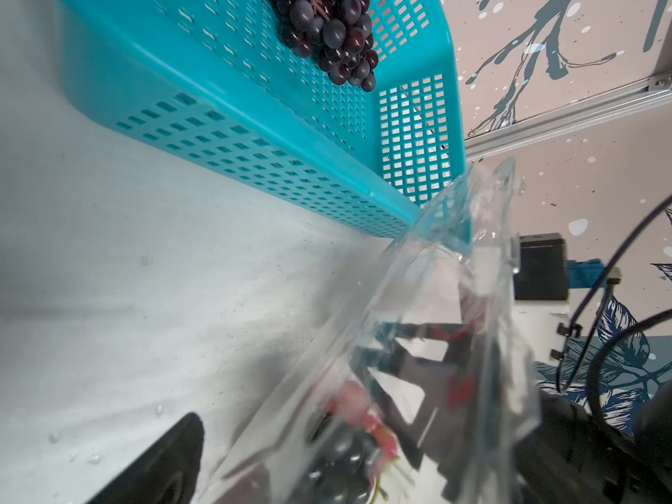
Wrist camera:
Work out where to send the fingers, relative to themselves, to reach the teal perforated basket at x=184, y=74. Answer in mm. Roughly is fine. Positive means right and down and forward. [-37, -93, 15]
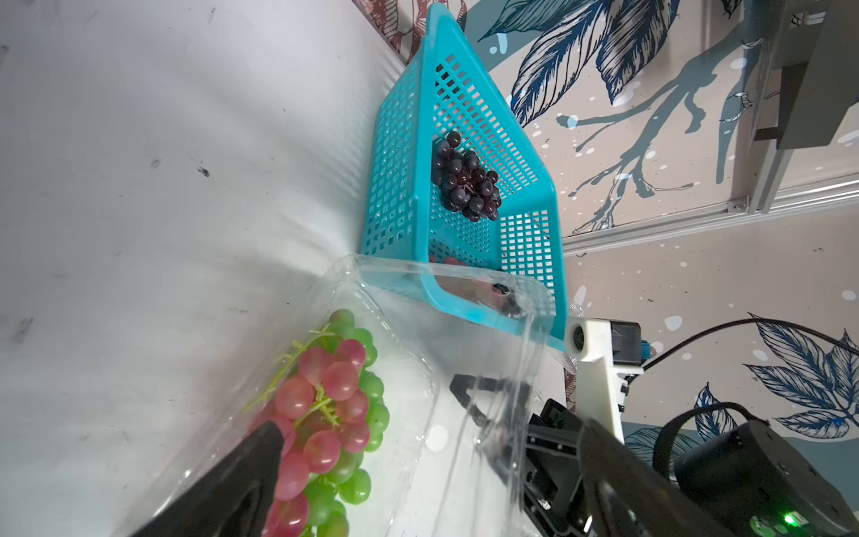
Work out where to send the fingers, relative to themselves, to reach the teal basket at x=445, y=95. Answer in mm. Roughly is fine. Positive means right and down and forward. [21, -91, 323]
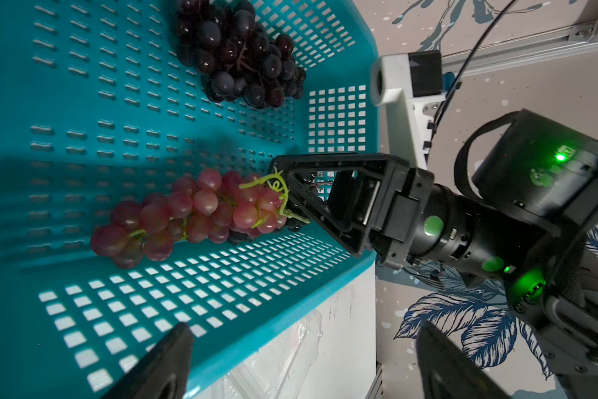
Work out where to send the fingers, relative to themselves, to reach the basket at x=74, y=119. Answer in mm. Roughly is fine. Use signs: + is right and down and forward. [-139, -50, 96]
